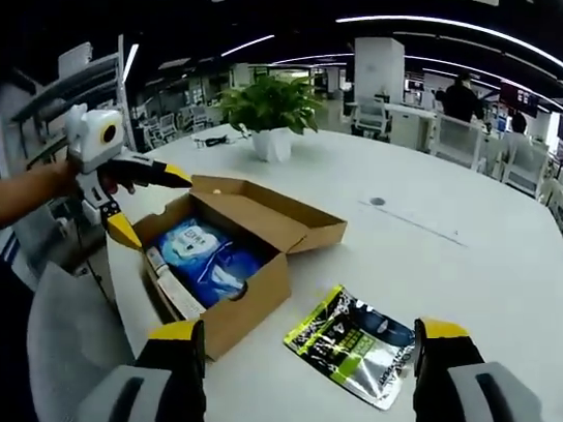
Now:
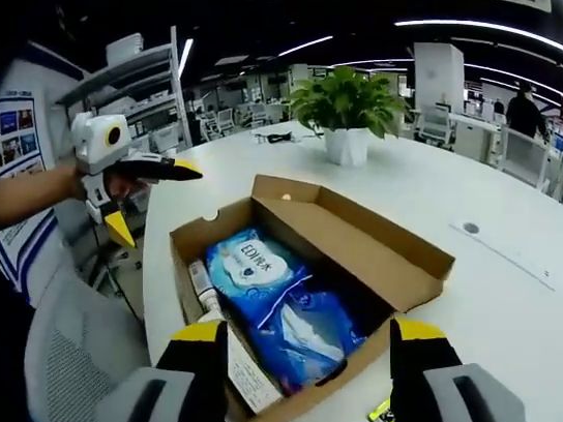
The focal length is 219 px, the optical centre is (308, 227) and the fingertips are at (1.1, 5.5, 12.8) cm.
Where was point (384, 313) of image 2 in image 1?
[272, 254]
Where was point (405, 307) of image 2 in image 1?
[287, 250]
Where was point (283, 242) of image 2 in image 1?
[214, 224]
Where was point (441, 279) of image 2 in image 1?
[328, 234]
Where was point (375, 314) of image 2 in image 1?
[269, 257]
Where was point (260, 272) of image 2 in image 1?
[198, 246]
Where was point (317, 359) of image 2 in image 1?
[234, 291]
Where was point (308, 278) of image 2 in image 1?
[230, 244]
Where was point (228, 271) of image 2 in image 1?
[175, 250]
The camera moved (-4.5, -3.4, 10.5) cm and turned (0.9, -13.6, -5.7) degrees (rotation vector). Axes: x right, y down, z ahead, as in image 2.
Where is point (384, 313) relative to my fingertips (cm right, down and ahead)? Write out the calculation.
Same point in image 1: (272, 254)
Lens distortion: too large to triangulate
Estimated depth ≈ 17.6 cm
Right of the camera ≈ 6.8 cm
Down from the camera ≈ 7.7 cm
From the fingertips = (right, down, depth) − fingertips = (6.8, 7.7, 17.6) − (1.1, 5.5, 12.8) = (5.7, 2.2, 4.8) cm
Between the fingers? no
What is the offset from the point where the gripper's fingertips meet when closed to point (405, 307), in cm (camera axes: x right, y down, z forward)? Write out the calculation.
Same point in image 1: (287, 250)
Lens distortion: too large to triangulate
Estimated depth ≈ 16.7 cm
Right of the camera ≈ 8.4 cm
Down from the camera ≈ 7.0 cm
From the fingertips = (right, down, depth) − fingertips = (8.4, 7.0, 16.7) − (1.1, 5.5, 12.8) = (7.3, 1.5, 3.9) cm
Between the fingers? no
